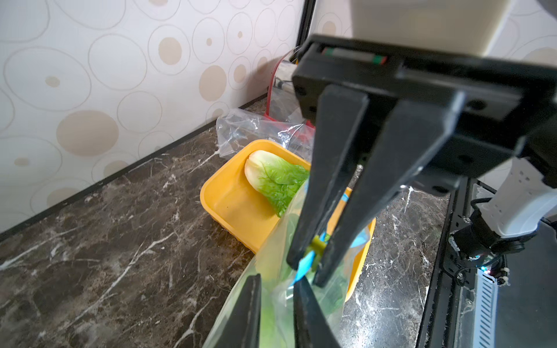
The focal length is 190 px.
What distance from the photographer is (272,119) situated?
64.6cm

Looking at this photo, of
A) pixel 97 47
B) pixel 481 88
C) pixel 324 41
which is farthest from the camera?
pixel 97 47

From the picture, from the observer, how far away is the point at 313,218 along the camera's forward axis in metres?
0.087

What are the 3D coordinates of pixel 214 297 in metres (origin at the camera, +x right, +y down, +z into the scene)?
(-0.121, 0.219, 0.366)

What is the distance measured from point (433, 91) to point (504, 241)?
55.2 cm

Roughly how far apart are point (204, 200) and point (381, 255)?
423mm

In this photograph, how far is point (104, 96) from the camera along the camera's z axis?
41.0 centimetres

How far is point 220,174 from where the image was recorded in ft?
1.484

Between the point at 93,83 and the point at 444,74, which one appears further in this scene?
the point at 93,83

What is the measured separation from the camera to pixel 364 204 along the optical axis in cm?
7.9

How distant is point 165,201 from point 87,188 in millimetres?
201

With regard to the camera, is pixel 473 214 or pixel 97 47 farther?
pixel 473 214

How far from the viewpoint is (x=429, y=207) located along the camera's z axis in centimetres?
57.6

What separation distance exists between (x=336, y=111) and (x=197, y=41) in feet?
1.840

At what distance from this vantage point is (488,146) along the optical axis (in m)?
0.082

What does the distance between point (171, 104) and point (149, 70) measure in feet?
0.330

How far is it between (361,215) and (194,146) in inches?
22.67

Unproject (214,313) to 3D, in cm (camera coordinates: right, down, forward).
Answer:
(-11.6, 23.7, 35.2)

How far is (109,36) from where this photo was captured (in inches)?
14.41

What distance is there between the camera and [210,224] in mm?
446

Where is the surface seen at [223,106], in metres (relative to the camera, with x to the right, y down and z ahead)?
(-0.197, -0.223, 0.690)

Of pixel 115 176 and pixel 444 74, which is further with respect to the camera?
pixel 115 176

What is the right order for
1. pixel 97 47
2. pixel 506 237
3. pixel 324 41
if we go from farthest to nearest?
pixel 506 237
pixel 97 47
pixel 324 41
